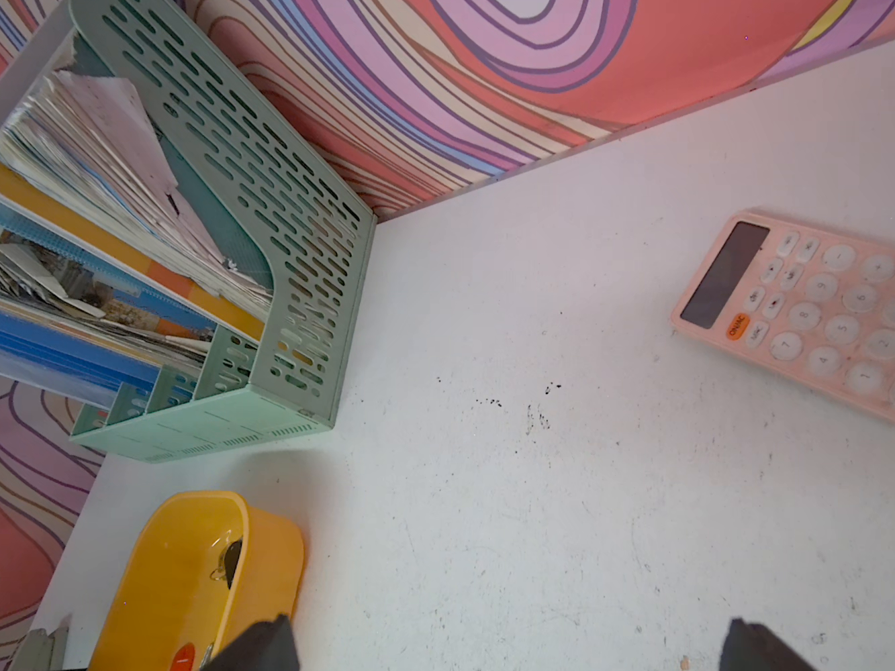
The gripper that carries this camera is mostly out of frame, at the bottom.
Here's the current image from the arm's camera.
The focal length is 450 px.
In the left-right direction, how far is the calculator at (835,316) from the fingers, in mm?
177 mm to the right.
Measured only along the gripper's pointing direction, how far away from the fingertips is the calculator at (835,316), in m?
0.182 m.
